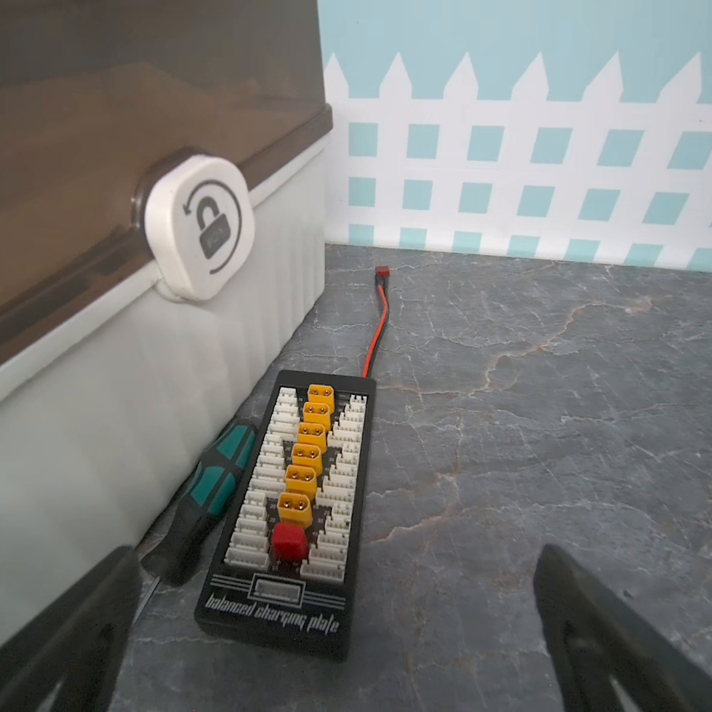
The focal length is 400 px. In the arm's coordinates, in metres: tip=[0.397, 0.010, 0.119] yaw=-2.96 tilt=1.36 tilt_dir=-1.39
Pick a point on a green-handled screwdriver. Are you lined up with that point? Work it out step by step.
Green-handled screwdriver: at (223, 461)
Going straight down, the gripper lands at: (337, 693)
Error right in the picture ≈ -0.060 m
Error up in the picture ≈ 0.087 m
Picture right, in the arm's axes = (cos(yaw), sin(yaw)) = (cos(-2.96), sin(-2.96)) = (-0.984, -0.181)
Picture up, in the arm's axes = (-sin(yaw), cos(yaw)) = (0.181, -0.984)
Move = error right × picture right + error up × picture up = -0.060 × (-0.984, -0.181) + 0.087 × (0.181, -0.984) = (0.075, -0.075) m
Target = tip + move = (0.397, 0.010) + (0.075, -0.075) = (0.472, -0.065) m
Distance to move = √(0.075² + (-0.075)²) = 0.106 m
Lined up (within 0.02 m)? 0.106 ≥ 0.02, so no
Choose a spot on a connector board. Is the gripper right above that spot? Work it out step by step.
Connector board: at (278, 591)
Going straight down, the gripper lands at: (337, 693)
Error right in the picture ≈ -0.025 m
Error up in the picture ≈ 0.029 m
Picture right, in the arm's axes = (cos(yaw), sin(yaw)) = (cos(-2.96), sin(-2.96)) = (-0.984, -0.181)
Picture up, in the arm's axes = (-sin(yaw), cos(yaw)) = (0.181, -0.984)
Move = error right × picture right + error up × picture up = -0.025 × (-0.984, -0.181) + 0.029 × (0.181, -0.984) = (0.030, -0.024) m
Target = tip + move = (0.397, 0.010) + (0.030, -0.024) = (0.427, -0.014) m
Distance to move = √(0.030² + (-0.024)²) = 0.038 m
Lined up (within 0.02 m)? 0.038 ≥ 0.02, so no
